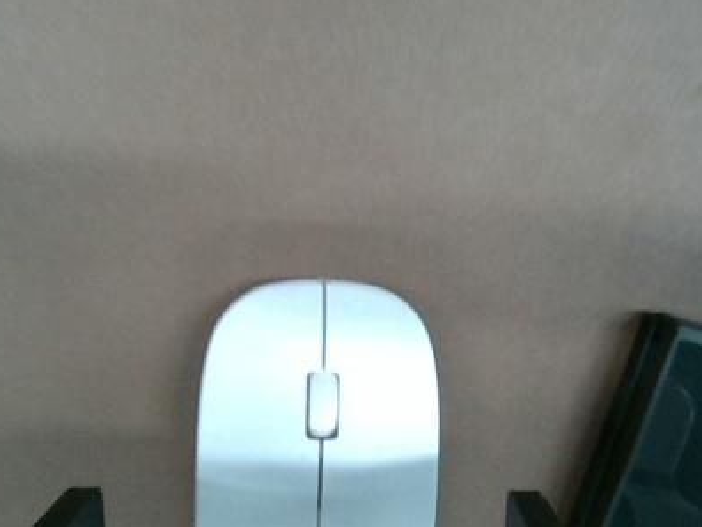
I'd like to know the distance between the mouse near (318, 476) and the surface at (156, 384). 4.5 cm
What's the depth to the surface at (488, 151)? 16.2 cm
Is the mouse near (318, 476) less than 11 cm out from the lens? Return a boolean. false
